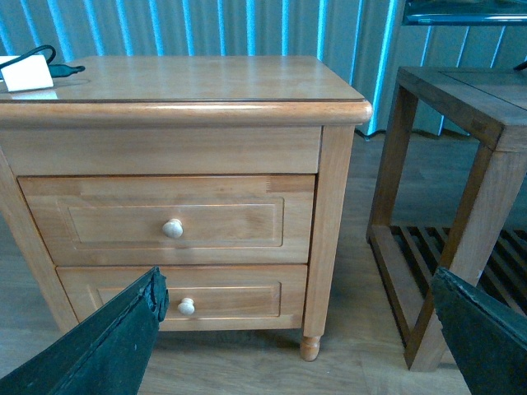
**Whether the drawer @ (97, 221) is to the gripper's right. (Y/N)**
N.

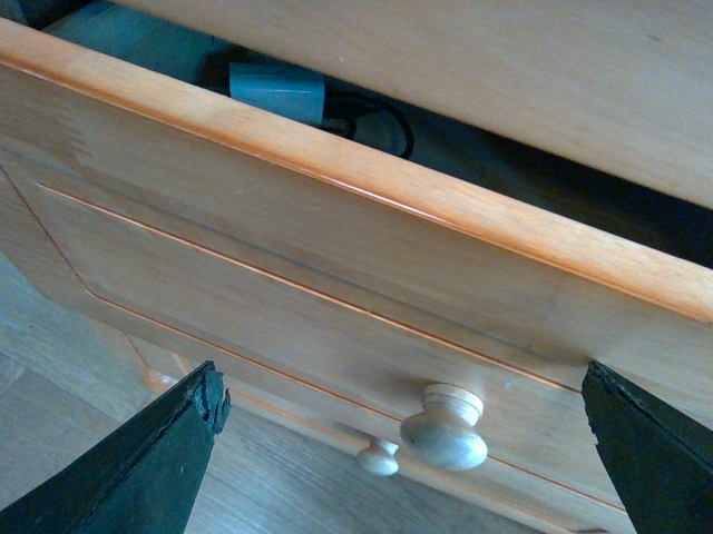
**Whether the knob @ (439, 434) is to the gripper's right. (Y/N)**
Y.

